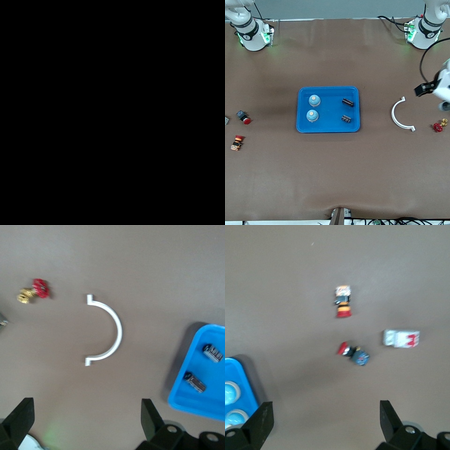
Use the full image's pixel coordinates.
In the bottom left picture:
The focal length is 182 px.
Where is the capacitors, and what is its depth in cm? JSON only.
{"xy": [194, 382], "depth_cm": 50.2}
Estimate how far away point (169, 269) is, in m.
0.44
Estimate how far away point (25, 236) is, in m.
0.45
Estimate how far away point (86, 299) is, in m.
0.48
